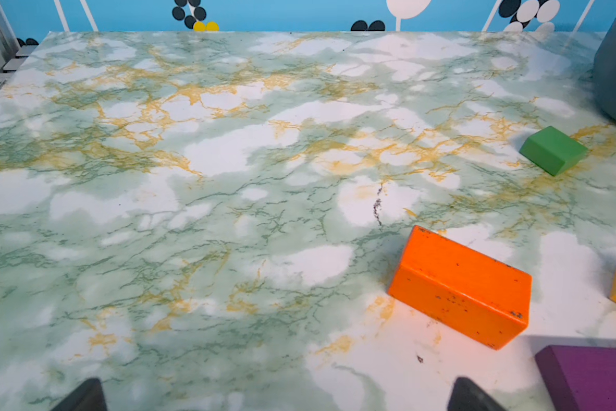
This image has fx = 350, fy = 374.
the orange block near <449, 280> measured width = 3.8 cm
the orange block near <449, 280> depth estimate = 17.1 cm
